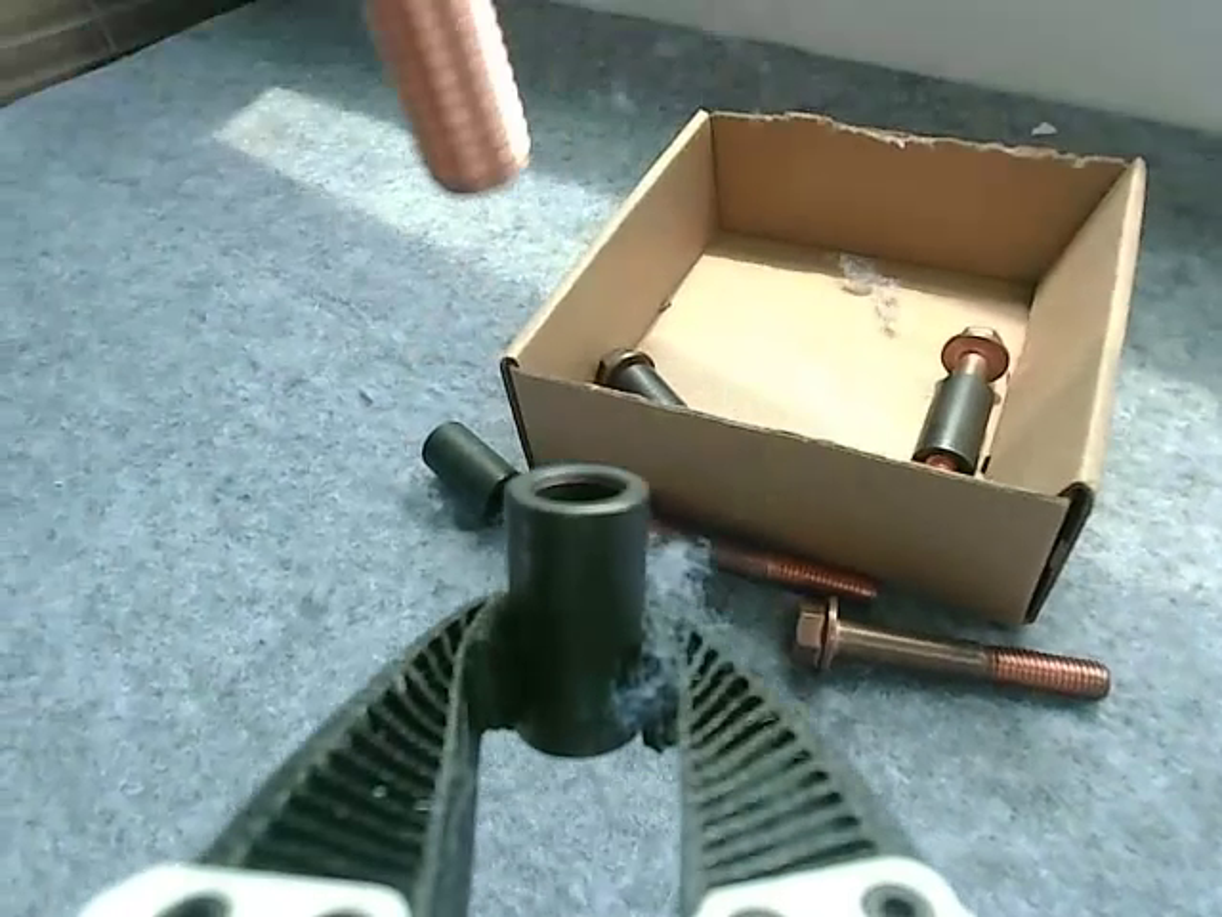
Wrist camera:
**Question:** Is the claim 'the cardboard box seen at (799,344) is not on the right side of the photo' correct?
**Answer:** no

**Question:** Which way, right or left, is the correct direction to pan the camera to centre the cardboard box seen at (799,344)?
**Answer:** right

